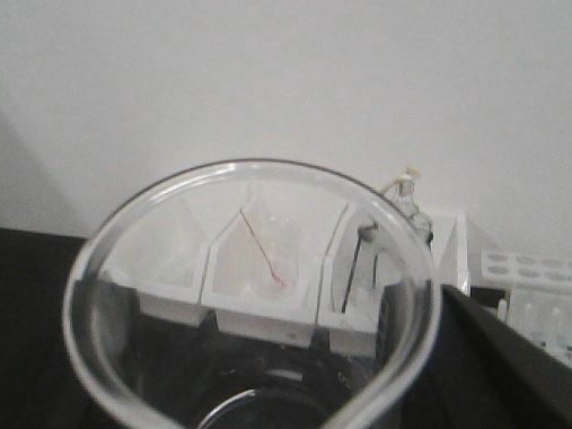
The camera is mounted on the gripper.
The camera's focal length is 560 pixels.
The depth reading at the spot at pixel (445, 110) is 77.5 cm.
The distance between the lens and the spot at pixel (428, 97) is 77.4 cm.
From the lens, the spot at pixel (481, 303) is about 66.6 cm away.
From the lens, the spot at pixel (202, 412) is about 12.5 cm away.
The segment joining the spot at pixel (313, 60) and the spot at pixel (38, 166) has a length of 55.0 cm.
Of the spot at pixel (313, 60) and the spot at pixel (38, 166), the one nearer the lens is the spot at pixel (313, 60).
